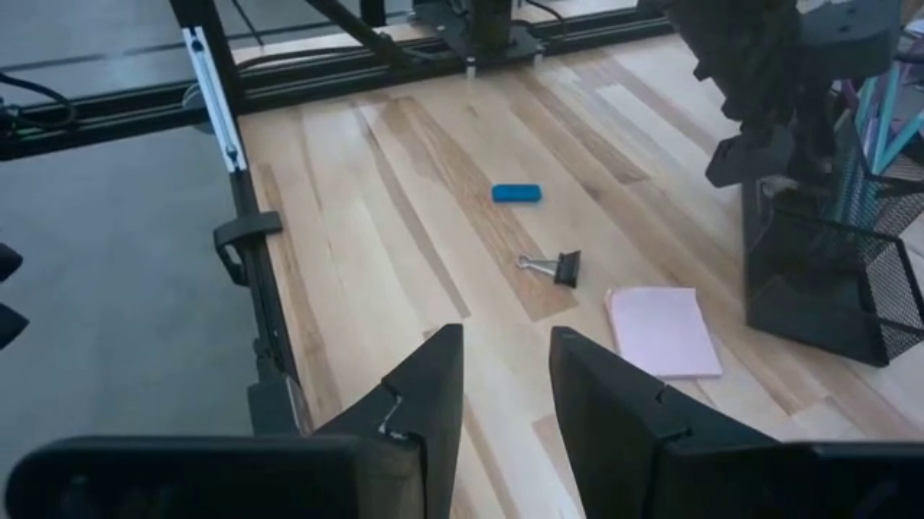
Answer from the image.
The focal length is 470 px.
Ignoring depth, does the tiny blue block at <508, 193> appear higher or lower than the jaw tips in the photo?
Higher
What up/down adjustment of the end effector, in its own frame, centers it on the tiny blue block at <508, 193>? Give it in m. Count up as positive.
-0.046
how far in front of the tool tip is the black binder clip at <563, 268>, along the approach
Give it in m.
0.294
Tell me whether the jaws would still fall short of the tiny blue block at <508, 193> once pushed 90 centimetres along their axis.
No
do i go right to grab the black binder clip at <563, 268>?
Yes
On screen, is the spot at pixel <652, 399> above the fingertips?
No
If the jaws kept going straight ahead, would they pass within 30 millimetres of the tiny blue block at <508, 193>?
No
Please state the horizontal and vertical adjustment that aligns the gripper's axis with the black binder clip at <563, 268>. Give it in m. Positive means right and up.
(0.078, -0.095)
